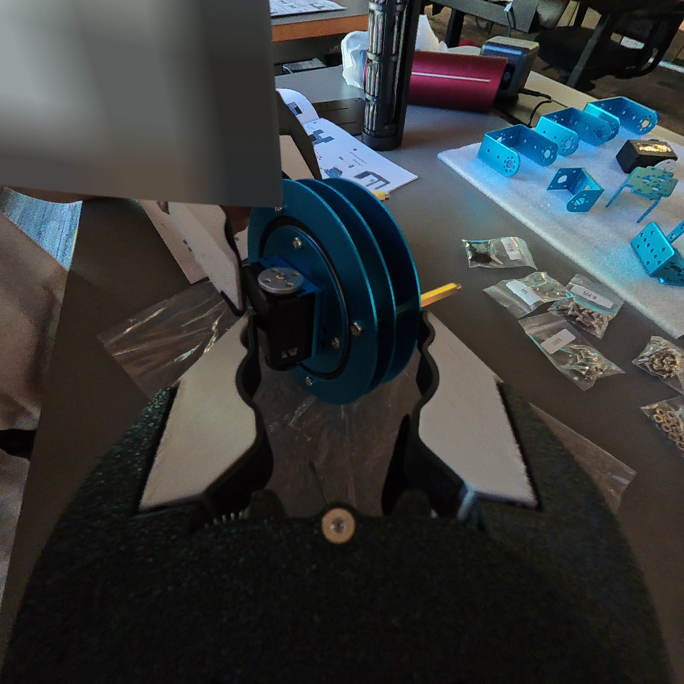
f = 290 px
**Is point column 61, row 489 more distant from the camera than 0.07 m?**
Yes.

